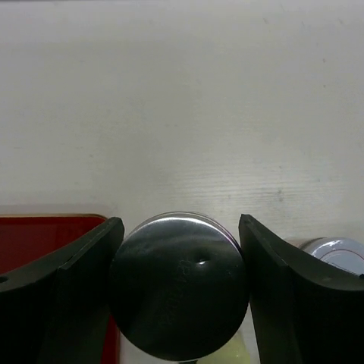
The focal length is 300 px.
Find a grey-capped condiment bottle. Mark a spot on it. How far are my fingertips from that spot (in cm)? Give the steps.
Where the fingertips would meet: pixel (180, 223), depth ≈ 14.9 cm
Grey-capped condiment bottle: pixel (178, 284), depth ≈ 10.5 cm
Ahead = object depth − fingertip depth = 10.5 − 14.9 = -4.4 cm
Right of the fingertips ≈ 0.1 cm
Down from the fingertips ≈ 1.6 cm
Distance = √(ahead² + right² + down²) = √((-4.4)² + 0.1² + 1.6²) = 4.7 cm
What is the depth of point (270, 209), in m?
0.309
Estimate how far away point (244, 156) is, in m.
0.320
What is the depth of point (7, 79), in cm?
33.4
